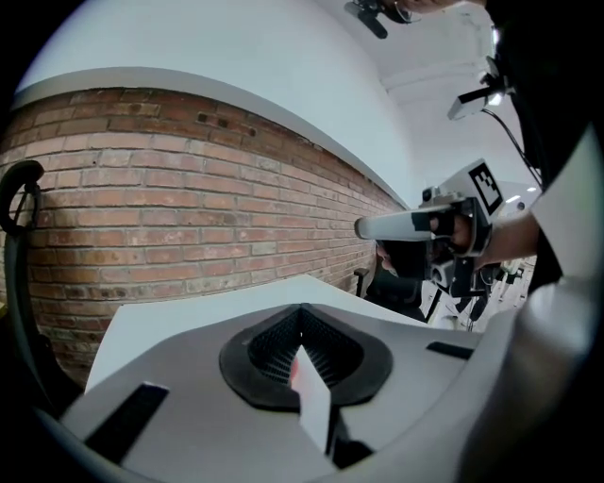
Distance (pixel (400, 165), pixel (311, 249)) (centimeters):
160.9
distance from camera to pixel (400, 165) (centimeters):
139.4
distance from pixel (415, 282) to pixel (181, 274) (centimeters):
149.6
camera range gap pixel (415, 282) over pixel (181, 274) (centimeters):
61.6
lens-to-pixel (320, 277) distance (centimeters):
83.4
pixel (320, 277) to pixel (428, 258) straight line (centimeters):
71.0
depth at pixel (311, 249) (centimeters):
74.8
